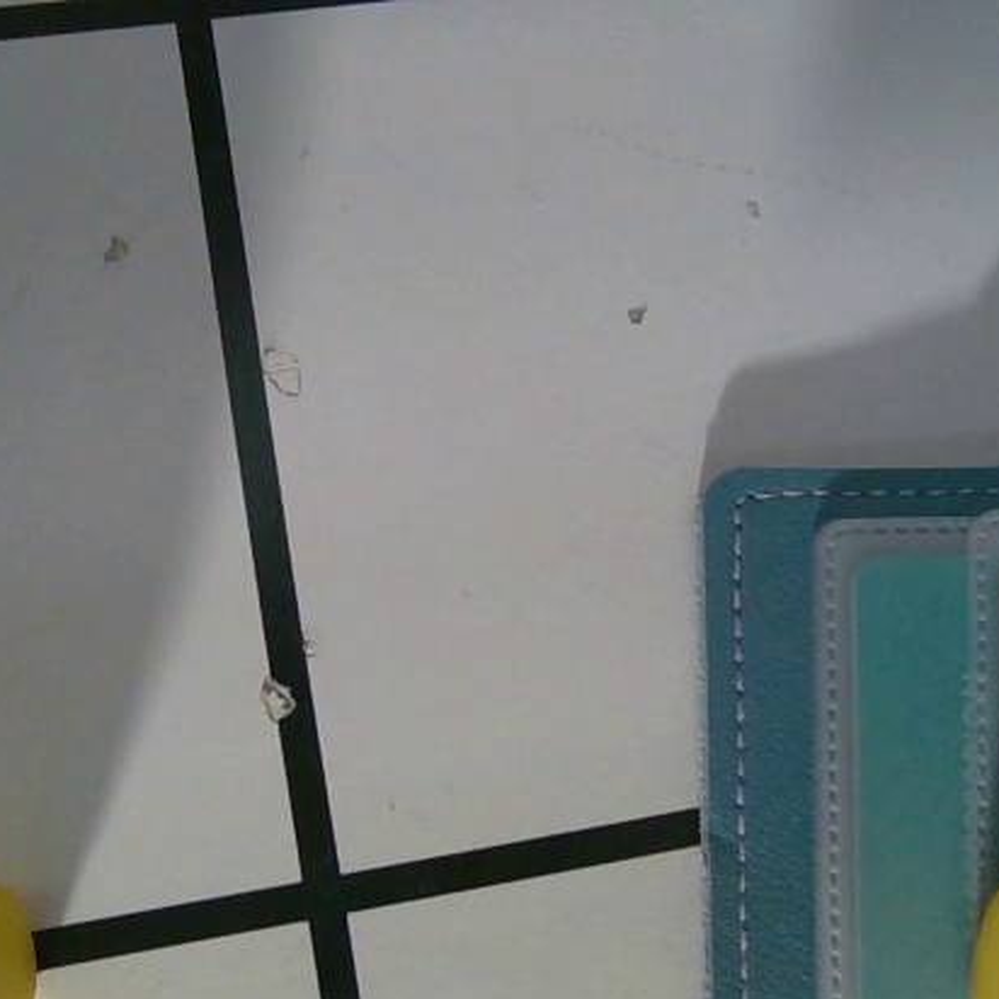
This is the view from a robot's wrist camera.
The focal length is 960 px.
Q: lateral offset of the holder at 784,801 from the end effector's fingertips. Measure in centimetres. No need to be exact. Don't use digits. Three centimetres right
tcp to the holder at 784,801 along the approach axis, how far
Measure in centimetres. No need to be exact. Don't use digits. One centimetre
